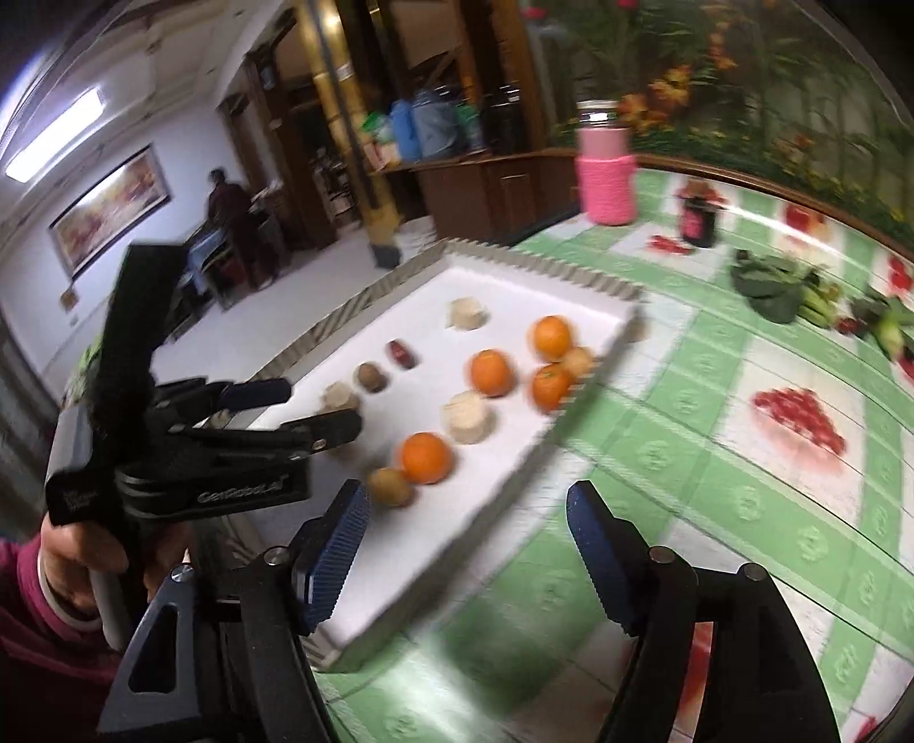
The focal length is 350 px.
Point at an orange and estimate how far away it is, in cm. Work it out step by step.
Position in the image: (426, 458)
Edges: (404, 441), (448, 477)
Size in the image = √((448 - 404)² + (477 - 441)²) = 57 px
Physical size ≈ 3.3 cm
Depth = focal length × physical size / size in the image = 350 × 3.3 / 57 = 20.3 cm
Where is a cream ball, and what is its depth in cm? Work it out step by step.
Position in the image: (470, 424)
Edges: (453, 397), (483, 439)
Size in the image = √((483 - 453)² + (439 - 397)²) = 52 px
Physical size ≈ 3.2 cm
Depth = focal length × physical size / size in the image = 350 × 3.2 / 52 = 21.5 cm
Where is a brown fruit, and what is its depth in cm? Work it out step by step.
Position in the image: (390, 487)
Edges: (374, 471), (406, 506)
Size in the image = √((406 - 374)² + (506 - 471)²) = 47 px
Physical size ≈ 2.7 cm
Depth = focal length × physical size / size in the image = 350 × 2.7 / 47 = 20.1 cm
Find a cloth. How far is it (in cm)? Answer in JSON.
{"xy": [686, 458], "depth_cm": 18.0}
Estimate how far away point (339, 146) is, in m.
1.752
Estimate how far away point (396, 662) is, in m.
0.135
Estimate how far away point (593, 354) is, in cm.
22.2
